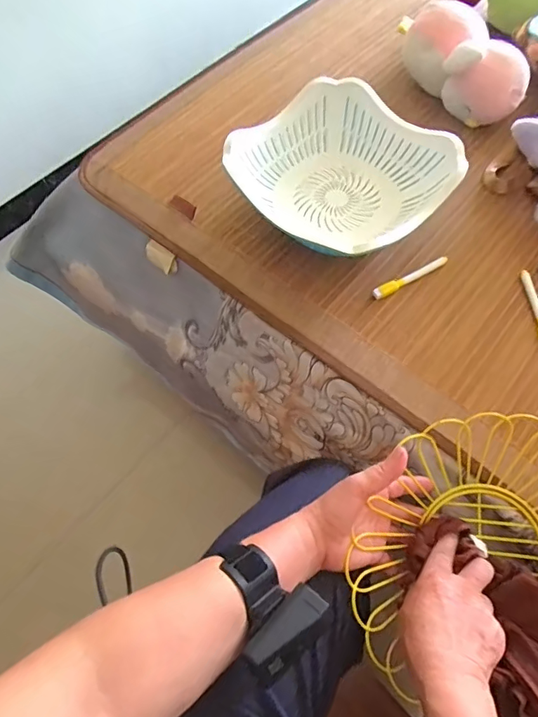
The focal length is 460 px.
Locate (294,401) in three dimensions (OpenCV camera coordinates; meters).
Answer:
(0.034, 0.058, 0.610)

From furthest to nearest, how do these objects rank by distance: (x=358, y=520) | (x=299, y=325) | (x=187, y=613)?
(x=299, y=325) → (x=358, y=520) → (x=187, y=613)

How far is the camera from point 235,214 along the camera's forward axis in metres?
0.66

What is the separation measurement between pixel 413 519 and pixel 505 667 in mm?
146

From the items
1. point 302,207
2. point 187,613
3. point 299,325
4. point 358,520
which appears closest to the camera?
point 187,613

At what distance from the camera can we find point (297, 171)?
666mm

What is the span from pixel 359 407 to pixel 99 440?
118.6cm

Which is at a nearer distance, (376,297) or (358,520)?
(358,520)

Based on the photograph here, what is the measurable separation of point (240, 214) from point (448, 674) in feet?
1.89

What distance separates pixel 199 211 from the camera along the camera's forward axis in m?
0.67

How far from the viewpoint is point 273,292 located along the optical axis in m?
0.60

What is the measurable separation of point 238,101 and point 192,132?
0.10 metres

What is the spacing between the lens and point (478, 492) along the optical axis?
0.49 meters

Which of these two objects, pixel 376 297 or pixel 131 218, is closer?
pixel 376 297

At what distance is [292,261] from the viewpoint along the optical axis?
62.0 cm

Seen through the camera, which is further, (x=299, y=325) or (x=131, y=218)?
(x=131, y=218)

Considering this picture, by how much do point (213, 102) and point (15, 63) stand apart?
50.5cm

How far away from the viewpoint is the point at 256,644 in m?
0.33

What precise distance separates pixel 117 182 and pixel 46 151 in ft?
2.48

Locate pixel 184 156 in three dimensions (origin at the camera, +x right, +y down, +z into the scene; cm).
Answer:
(-13.4, -32.3, 72.8)

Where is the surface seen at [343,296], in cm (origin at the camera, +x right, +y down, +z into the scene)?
(9.7, -8.0, 59.1)

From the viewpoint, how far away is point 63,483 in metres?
1.45

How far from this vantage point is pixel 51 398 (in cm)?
138.7
